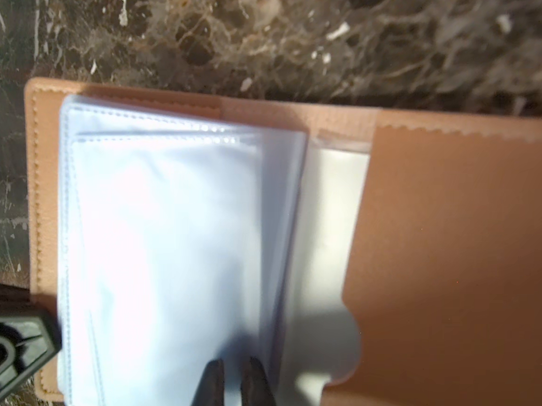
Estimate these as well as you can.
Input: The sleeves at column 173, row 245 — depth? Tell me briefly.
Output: 9.0 cm.
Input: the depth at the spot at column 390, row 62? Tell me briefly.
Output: I'd estimate 7.5 cm.
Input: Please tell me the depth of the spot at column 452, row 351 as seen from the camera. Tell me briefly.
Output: The depth is 7.1 cm.
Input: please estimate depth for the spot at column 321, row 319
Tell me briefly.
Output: It's roughly 8.6 cm from the lens.
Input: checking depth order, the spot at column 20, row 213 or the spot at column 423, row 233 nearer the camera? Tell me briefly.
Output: The spot at column 423, row 233 is closer to the camera.
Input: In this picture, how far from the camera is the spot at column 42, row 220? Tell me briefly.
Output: About 9.9 cm from the camera.
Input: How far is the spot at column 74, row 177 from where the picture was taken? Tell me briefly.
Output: The camera is 8.9 cm from the spot at column 74, row 177.
